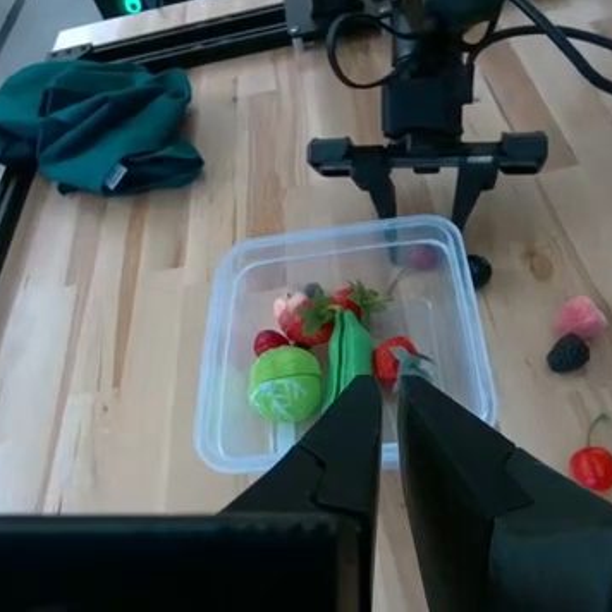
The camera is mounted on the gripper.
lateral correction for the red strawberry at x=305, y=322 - Left.
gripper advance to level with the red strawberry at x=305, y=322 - 286 mm.
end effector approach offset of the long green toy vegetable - 266 mm.
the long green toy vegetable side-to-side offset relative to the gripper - 8 mm to the left.
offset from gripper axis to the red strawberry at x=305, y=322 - 42 mm to the left, 95 mm down.
